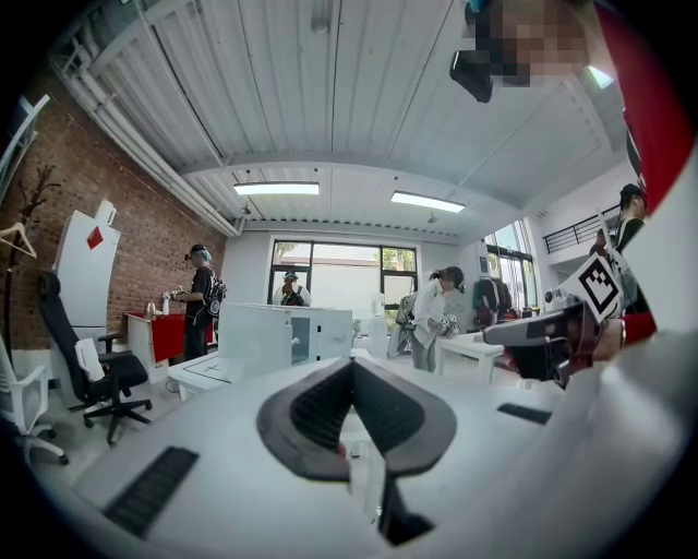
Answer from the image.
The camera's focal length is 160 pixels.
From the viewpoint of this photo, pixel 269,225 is 130.1 inches away.
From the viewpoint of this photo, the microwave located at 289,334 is 12.3 inches away.
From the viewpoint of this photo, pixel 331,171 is 81.4 inches away.
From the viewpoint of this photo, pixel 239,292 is 121.1 inches away.
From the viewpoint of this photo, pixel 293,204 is 111.0 inches away.
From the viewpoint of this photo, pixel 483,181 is 75.5 inches away.
